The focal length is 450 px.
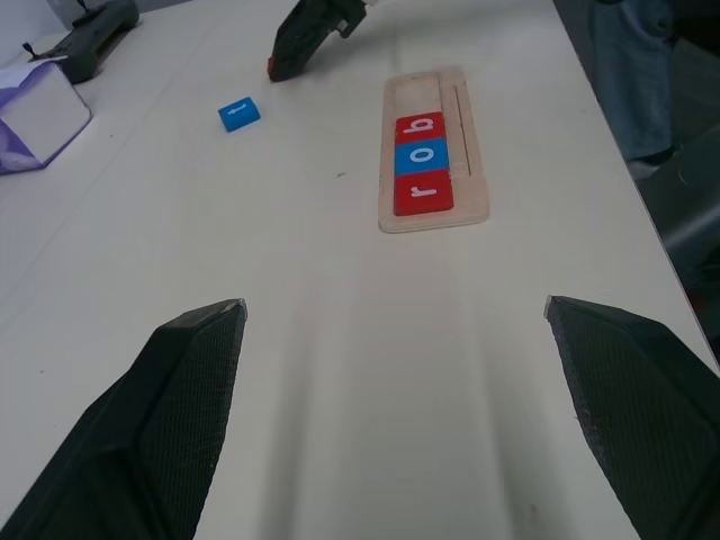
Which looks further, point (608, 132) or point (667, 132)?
point (667, 132)

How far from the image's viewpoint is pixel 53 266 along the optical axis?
0.342 m

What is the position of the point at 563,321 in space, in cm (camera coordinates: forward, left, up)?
(9.7, -4.4, -1.2)

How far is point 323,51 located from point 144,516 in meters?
0.492

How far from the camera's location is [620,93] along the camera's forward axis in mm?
910

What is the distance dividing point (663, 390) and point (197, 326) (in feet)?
0.250

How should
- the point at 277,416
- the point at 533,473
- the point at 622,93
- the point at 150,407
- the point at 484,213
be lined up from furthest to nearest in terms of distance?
the point at 622,93 → the point at 484,213 → the point at 277,416 → the point at 533,473 → the point at 150,407

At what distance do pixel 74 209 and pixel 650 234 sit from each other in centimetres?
44.2

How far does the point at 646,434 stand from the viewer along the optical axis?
0.229 ft

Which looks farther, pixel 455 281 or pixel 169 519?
pixel 455 281

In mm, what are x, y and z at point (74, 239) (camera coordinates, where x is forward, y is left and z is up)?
(360, 238, 24)

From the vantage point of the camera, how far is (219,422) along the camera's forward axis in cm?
8.4

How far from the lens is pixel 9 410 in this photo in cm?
25.3

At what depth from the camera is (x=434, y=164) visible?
29.0 cm

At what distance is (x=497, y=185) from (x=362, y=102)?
163 mm

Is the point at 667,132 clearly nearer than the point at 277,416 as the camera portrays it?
No

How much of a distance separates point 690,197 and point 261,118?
0.419 m

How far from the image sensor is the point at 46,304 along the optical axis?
0.312 metres

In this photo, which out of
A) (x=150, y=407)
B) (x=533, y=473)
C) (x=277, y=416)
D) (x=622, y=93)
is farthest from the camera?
(x=622, y=93)

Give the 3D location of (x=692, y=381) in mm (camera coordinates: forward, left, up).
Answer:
(64, -48, -17)

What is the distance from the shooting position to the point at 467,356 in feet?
0.677

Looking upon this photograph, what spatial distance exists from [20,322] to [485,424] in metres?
0.317

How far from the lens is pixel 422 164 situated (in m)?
0.293
